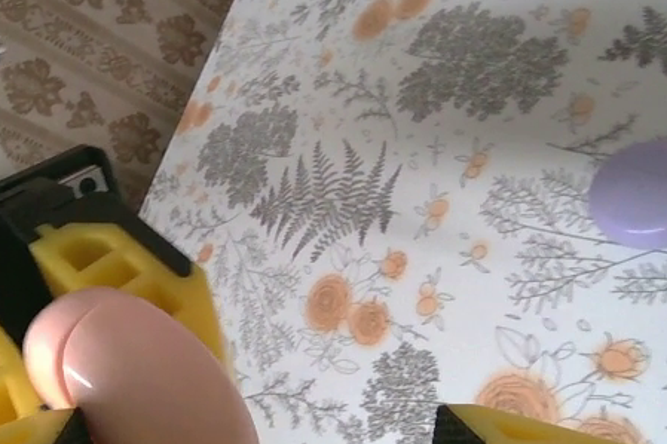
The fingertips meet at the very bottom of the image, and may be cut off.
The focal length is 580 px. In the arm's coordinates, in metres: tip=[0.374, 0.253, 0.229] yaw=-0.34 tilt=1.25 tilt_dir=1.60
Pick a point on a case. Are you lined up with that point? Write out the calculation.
Case: at (143, 415)
Where the gripper would land, going straight down: (265, 434)
Offset right in the image ≈ -0.004 m
Offset up in the image ≈ 0.000 m
Image right, in the arm's axes = (cos(yaw), sin(yaw)) = (cos(-0.34), sin(-0.34)) = (0.943, -0.333)
Image up, in the arm's axes = (-sin(yaw), cos(yaw)) = (0.333, 0.943)
Move = offset right × image right + offset up × image up = -0.004 × (0.943, -0.333) + 0.000 × (0.333, 0.943) = (-0.004, 0.001) m
New position = tip + move = (0.374, 0.253) + (-0.004, 0.001) = (0.370, 0.254) m
Length of the move = √((-0.004)² + 0.001²) = 0.004 m
Lined up (within 0.02 m)? 0.004 < 0.02, so yes
